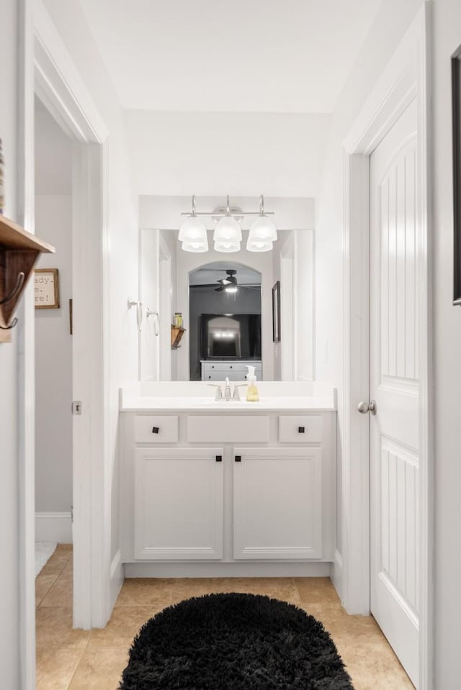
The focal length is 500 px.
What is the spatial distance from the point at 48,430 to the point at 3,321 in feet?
7.00

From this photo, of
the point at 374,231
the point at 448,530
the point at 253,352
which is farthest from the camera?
the point at 253,352

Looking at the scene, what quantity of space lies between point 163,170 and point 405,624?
2.46 meters

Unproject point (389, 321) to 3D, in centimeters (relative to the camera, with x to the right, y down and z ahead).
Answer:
(62, -9, 193)

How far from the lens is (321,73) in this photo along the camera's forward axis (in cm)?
222

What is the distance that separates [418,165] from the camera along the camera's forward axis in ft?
4.55

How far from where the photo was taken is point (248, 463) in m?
2.47

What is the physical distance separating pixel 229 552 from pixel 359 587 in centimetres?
65

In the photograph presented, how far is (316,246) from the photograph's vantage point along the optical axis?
115 inches

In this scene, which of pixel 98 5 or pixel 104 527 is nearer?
pixel 98 5

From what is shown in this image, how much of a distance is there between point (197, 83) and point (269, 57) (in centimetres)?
38

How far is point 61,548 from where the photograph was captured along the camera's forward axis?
2.96m

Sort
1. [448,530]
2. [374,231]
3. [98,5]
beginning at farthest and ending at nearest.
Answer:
[374,231] → [98,5] → [448,530]

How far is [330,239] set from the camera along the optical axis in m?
2.56

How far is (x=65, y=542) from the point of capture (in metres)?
3.05

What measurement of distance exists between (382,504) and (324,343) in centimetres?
94

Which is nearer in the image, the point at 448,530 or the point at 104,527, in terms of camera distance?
the point at 448,530

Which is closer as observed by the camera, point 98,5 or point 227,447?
point 98,5

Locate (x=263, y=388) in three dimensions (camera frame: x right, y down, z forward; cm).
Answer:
(20, 26, 302)

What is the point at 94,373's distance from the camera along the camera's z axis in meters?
2.09

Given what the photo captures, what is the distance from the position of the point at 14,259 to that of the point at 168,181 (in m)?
1.83

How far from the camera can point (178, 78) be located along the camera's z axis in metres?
2.26

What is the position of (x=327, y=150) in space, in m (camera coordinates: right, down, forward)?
(0.52, -1.04, 2.64)
